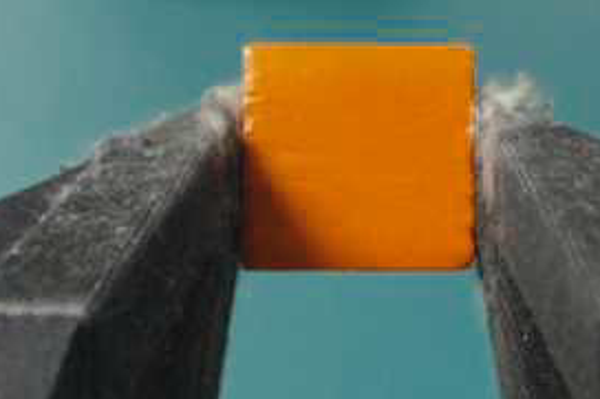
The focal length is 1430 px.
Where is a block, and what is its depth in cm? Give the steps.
Pixel: (358, 153)
Opposite edges: (357, 45), (357, 270)
Size in pixels = 270 - 45 = 225 px
True size ≈ 2.5 cm
Depth = focal length × true size / size in pixels = 1430 × 2.5 / 225 = 15.9 cm
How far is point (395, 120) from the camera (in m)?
0.156
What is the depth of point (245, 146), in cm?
15.7
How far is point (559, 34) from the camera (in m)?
0.351
